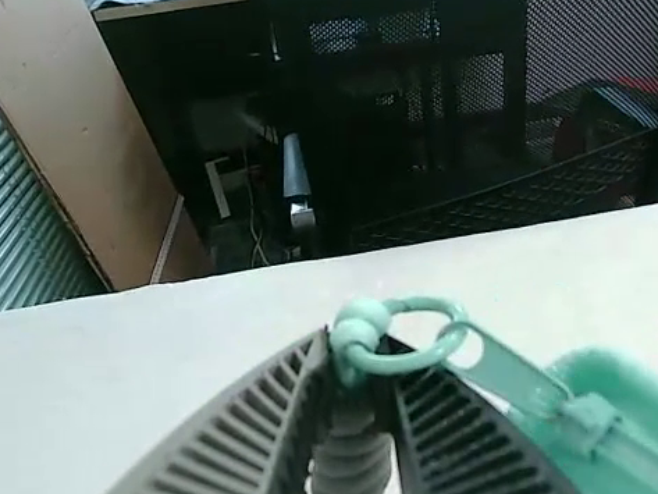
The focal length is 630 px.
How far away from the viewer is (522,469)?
88mm

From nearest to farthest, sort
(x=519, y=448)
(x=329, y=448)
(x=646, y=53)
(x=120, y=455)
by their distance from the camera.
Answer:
(x=519, y=448), (x=329, y=448), (x=120, y=455), (x=646, y=53)

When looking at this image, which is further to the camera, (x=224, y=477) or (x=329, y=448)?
(x=329, y=448)

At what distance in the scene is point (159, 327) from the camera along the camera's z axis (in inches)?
17.14

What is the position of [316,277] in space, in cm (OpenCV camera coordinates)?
(-0.9, 2.1, 43.8)

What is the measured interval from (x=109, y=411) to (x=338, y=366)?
0.30 meters

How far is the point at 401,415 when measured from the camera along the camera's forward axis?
105 mm

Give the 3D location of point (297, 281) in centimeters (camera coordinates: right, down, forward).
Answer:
(-2.2, 2.4, 44.0)

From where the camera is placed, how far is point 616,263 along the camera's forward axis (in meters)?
0.38

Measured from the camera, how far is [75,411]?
1.282ft

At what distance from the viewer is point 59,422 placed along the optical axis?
0.39 meters

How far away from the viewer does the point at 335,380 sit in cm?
12.2

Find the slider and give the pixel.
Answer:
(583, 422)

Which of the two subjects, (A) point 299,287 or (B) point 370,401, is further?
(A) point 299,287

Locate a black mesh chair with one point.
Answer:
(555,70)

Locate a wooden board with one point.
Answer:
[56, 96]

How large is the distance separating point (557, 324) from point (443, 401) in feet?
0.89

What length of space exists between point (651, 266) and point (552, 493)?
0.33 m

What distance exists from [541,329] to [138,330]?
0.866 ft

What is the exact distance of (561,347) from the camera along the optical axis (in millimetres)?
339
